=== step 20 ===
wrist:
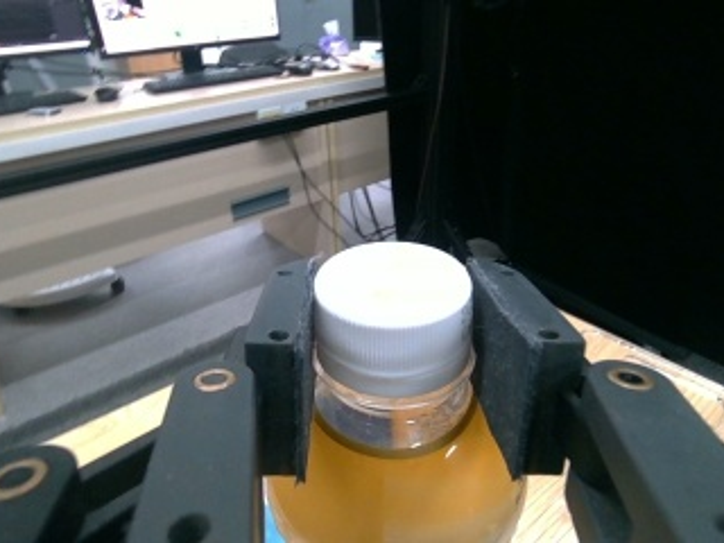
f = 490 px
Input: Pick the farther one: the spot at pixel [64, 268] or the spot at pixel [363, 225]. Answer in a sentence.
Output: That's the spot at pixel [363, 225].
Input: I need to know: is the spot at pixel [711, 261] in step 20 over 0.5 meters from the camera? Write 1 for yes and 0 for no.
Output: 1
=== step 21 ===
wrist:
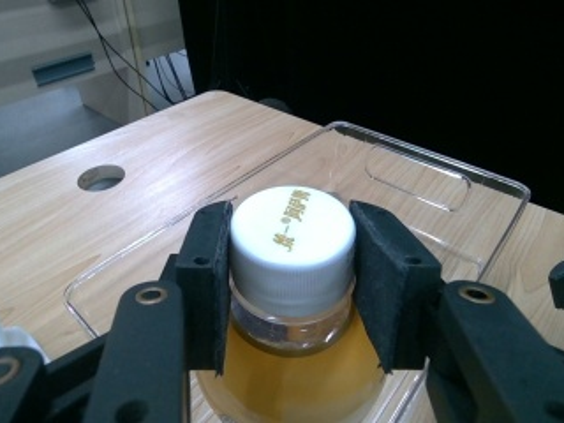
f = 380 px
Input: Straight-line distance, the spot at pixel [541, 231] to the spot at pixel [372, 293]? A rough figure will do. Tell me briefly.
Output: Straight line: 0.3 meters.
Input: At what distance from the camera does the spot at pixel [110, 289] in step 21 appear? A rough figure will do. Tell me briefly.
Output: Maybe 0.3 meters.
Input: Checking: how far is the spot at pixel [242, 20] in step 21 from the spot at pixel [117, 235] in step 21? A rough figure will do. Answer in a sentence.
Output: They're about 1.2 meters apart.
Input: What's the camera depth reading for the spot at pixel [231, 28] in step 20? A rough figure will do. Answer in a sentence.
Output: The depth is 1.7 meters.
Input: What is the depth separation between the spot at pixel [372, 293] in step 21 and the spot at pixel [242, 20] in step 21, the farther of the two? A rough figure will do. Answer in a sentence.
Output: That's about 1.3 meters.
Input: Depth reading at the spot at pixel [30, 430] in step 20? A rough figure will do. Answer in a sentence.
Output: That's 1.3 meters.
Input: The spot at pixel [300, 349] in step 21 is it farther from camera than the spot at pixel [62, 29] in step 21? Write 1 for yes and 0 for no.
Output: 0
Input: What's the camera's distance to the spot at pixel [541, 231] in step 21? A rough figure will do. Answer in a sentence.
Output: The spot at pixel [541, 231] in step 21 sits about 0.4 meters away.
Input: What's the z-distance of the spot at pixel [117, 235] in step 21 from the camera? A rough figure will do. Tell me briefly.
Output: 0.3 meters, roughly.
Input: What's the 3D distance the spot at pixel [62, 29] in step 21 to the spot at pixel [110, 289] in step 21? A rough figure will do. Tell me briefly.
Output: Straight line: 1.3 meters.
